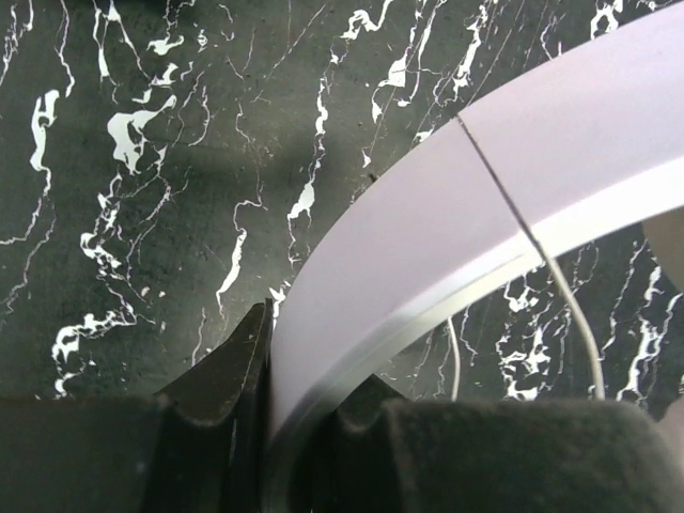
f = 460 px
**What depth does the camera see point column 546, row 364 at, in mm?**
~399 mm

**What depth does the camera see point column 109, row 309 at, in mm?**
~308 mm

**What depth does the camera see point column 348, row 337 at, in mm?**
~73 mm

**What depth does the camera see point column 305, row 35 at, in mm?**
~308 mm

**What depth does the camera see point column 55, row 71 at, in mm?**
~274 mm

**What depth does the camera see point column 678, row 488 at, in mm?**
~33 mm

